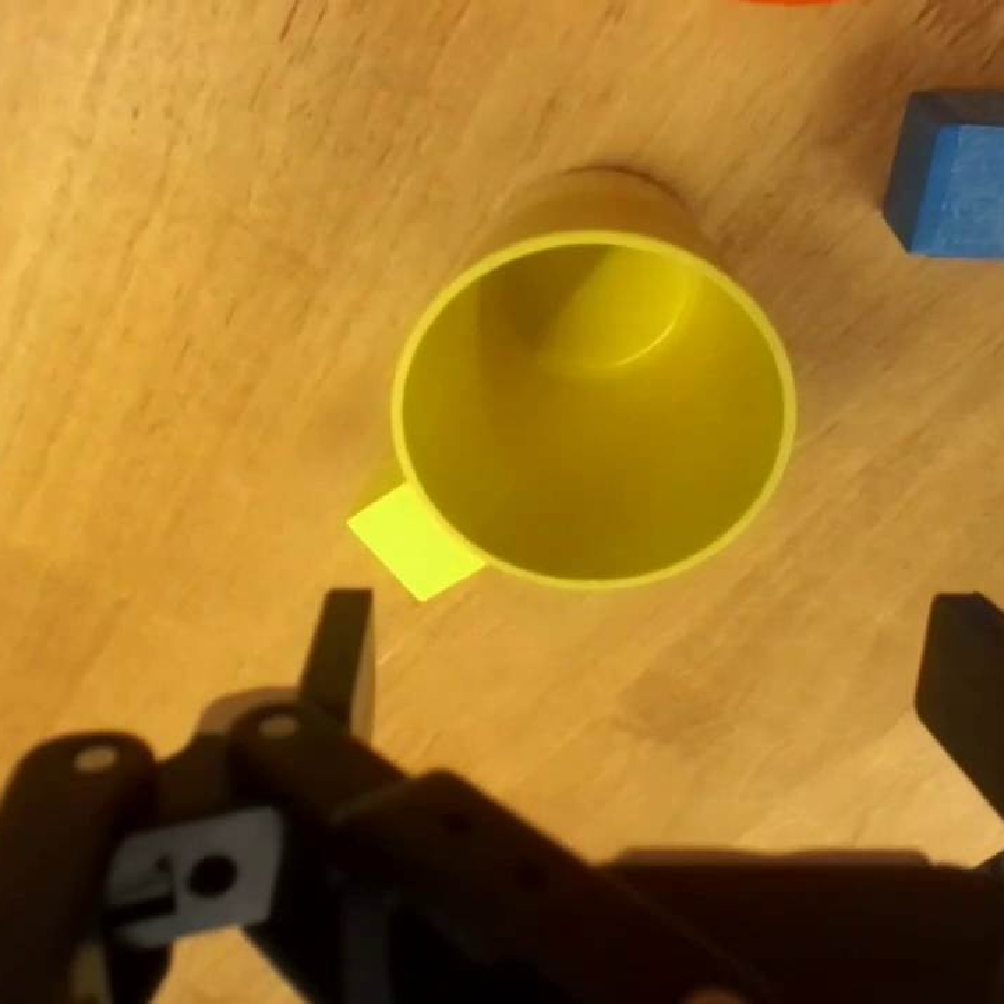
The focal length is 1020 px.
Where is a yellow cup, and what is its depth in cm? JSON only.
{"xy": [594, 388], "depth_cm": 27.0}
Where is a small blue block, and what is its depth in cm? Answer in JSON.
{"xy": [1003, 148], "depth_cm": 21.1}
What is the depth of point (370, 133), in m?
0.255
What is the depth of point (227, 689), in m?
0.367
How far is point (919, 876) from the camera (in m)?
0.094
